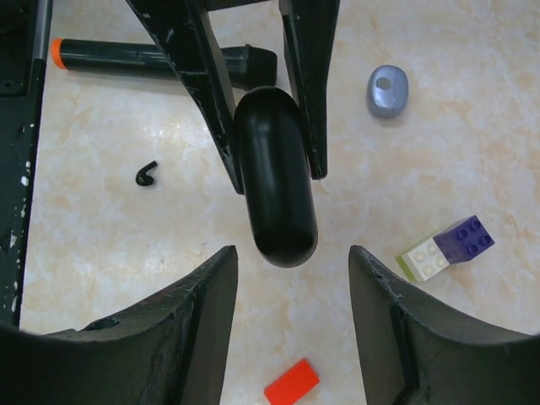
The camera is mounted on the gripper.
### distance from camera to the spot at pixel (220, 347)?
It's roughly 11.7 cm from the lens.

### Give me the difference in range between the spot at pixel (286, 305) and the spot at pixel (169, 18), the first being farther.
That's about 27.4 cm.

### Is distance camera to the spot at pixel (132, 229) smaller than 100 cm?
Yes.

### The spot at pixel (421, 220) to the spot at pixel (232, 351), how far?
Roughly 24.7 cm.

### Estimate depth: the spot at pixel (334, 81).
It's 44.0 cm away.

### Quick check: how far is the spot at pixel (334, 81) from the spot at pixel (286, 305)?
Estimated: 26.8 cm.

